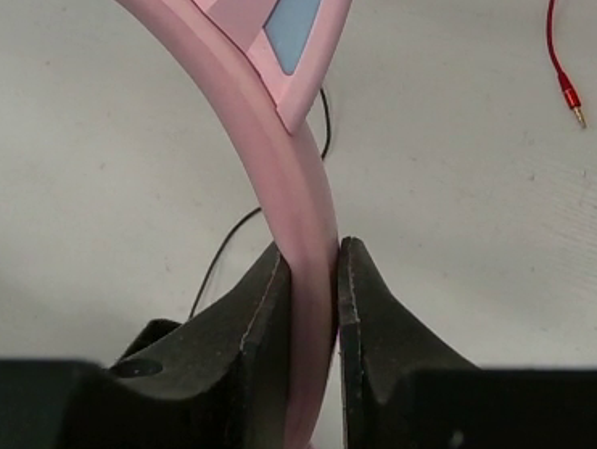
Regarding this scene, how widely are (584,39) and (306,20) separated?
1.068 feet

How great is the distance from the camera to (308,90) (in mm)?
114

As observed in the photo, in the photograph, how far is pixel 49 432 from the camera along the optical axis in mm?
35

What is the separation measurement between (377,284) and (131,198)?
428 mm

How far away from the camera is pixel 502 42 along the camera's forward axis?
395 mm

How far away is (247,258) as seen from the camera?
18.13 inches

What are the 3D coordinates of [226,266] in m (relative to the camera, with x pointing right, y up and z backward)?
(-0.052, -0.030, -0.468)

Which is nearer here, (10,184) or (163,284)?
(163,284)

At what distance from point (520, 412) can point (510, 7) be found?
1.357ft

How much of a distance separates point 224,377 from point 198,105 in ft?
1.463

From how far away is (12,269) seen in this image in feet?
1.853

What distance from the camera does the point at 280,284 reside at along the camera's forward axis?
0.115m

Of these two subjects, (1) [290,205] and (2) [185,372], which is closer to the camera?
(2) [185,372]

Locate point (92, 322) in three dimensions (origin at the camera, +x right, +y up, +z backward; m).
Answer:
(-0.162, -0.077, -0.516)

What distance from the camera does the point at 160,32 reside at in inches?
4.44

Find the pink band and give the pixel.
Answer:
[269, 94]

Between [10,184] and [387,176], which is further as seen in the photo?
[10,184]

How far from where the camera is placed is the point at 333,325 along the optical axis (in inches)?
5.35
